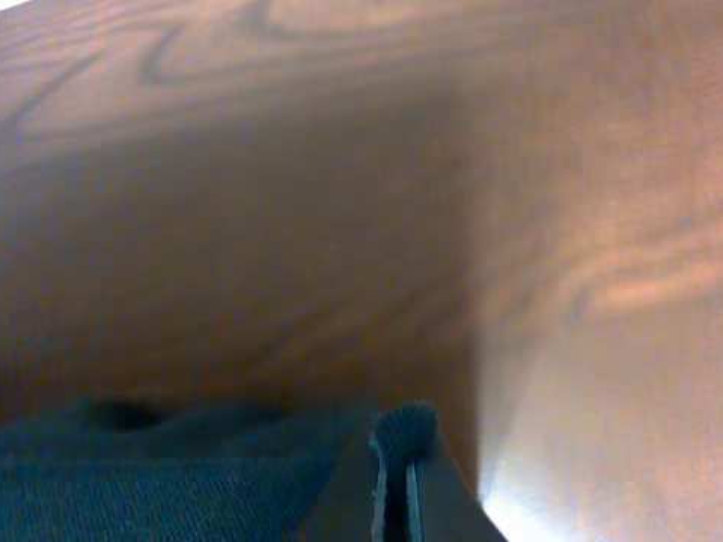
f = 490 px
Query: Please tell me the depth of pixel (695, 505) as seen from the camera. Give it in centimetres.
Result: 29.5 centimetres.
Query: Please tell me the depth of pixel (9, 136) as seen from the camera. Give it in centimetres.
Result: 42.2 centimetres.
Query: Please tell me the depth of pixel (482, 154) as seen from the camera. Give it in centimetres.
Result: 33.4 centimetres.
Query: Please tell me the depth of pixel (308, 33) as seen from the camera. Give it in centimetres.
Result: 36.7 centimetres.
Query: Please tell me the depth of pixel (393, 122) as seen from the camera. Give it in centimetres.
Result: 35.0 centimetres.
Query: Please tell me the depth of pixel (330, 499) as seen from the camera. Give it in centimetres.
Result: 6.2 centimetres.
